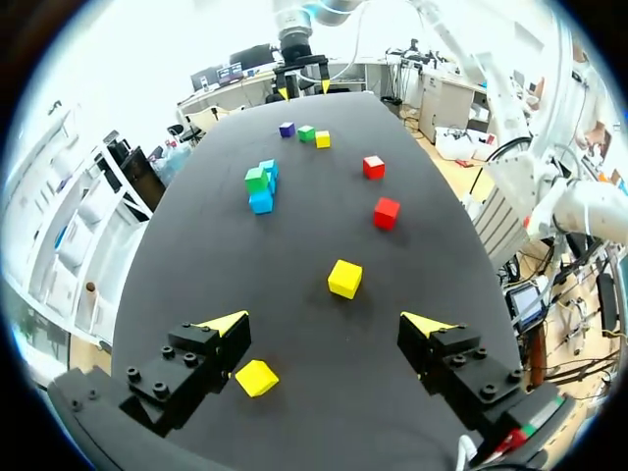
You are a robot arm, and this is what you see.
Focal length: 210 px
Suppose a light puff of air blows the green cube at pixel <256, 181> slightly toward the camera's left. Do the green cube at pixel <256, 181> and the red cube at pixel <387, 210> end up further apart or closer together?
further apart

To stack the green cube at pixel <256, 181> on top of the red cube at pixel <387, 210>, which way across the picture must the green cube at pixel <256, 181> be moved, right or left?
right

